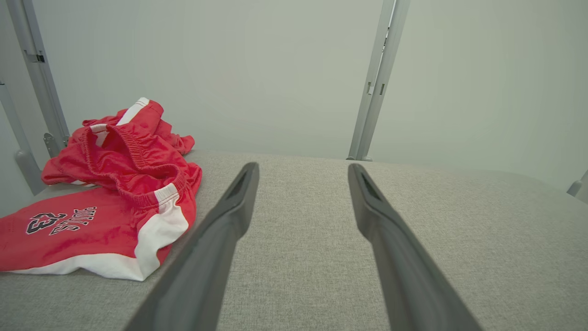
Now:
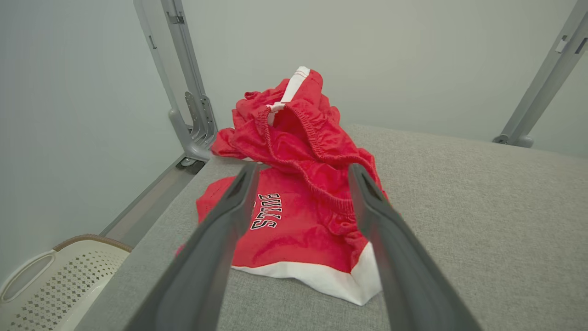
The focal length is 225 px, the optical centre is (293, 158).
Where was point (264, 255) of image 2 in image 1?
[55, 255]
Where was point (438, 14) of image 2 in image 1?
[279, 69]
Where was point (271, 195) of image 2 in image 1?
[88, 208]
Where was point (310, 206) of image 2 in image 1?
[125, 212]
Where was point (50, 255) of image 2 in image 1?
out of view
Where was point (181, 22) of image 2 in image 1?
[41, 61]
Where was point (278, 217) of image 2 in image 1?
[85, 223]
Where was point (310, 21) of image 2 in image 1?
[178, 69]
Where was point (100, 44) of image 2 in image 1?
out of view
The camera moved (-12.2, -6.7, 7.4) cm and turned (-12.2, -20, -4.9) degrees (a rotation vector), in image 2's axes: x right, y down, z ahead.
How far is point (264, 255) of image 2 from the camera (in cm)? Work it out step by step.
Match in image 1: (55, 255)
Lens distortion: too large to triangulate
Depth ≈ 21.0 cm
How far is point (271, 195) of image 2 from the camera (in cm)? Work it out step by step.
Match in image 1: (88, 208)
Lens distortion: too large to triangulate
Depth ≈ 27.2 cm
